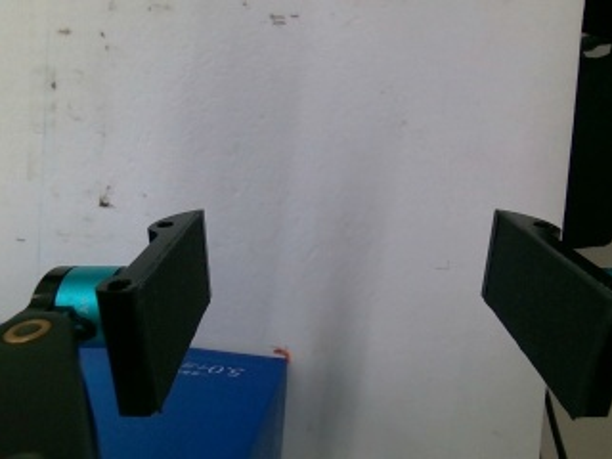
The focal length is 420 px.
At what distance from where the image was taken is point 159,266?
0.081 metres

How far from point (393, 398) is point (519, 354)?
0.073 metres

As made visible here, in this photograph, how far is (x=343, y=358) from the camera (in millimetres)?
233

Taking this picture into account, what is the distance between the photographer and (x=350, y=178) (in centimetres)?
22.9

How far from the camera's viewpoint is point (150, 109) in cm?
23.9

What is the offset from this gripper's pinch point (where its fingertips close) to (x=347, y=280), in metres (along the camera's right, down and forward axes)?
(0.012, 0.021, 0.118)

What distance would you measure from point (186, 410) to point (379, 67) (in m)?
0.195

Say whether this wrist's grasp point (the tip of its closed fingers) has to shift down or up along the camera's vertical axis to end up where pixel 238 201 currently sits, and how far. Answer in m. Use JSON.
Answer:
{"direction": "up", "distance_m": 0.023}

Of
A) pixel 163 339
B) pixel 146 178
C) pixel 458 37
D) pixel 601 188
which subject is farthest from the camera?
pixel 601 188

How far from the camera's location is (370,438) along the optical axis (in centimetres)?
23.3

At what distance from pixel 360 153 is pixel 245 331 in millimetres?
119

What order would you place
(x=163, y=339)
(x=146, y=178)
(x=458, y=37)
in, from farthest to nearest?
(x=146, y=178) > (x=458, y=37) > (x=163, y=339)

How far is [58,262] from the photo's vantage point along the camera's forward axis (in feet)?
0.814

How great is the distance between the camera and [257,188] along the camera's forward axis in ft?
0.768

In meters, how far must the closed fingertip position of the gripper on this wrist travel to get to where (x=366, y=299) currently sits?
0.123

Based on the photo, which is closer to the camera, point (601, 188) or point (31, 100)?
point (31, 100)

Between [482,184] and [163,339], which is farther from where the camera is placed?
[482,184]

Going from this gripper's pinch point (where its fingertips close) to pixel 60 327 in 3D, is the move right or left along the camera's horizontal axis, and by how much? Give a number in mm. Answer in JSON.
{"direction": "left", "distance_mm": 52}

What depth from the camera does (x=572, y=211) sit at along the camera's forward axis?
35.8cm

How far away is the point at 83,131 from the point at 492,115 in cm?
23.2

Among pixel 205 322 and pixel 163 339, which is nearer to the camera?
pixel 163 339

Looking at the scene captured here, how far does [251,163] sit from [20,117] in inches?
5.64

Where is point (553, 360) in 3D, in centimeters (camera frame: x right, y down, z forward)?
(5.0, 2.6, 8.2)

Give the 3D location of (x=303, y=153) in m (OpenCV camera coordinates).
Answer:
(-0.002, -0.042, 0.231)

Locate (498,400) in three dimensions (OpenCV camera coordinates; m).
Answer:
(0.106, 0.094, 0.225)

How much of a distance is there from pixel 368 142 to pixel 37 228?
0.661ft

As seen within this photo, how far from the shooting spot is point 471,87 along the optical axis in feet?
0.725
